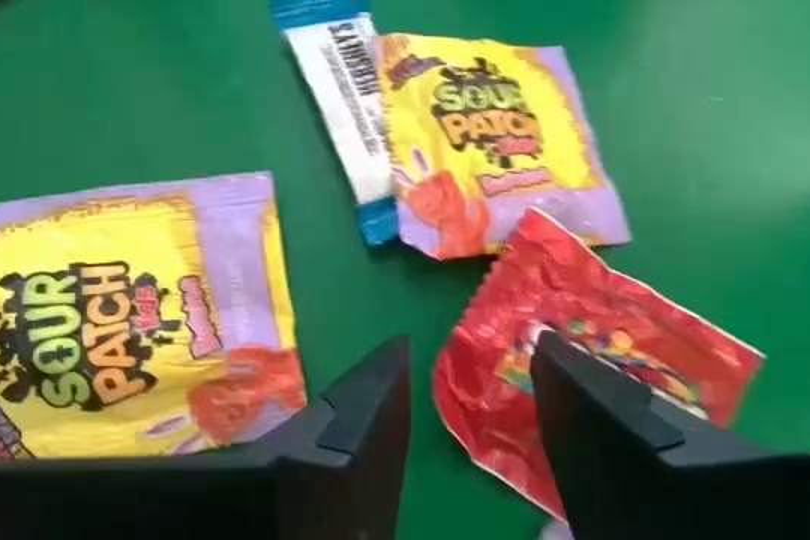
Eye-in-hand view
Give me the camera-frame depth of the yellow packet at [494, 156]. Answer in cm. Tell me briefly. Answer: Roughly 15.2 cm from the viewpoint.
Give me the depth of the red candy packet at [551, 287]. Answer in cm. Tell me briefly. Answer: Roughly 14.3 cm from the viewpoint.
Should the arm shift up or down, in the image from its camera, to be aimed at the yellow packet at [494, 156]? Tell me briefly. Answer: The gripper should go up.
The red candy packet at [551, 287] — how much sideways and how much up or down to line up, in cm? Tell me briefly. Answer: Correction is 2.4 cm right and 0.2 cm up.
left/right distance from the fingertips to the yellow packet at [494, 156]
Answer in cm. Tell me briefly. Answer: Something like 0.9 cm right.
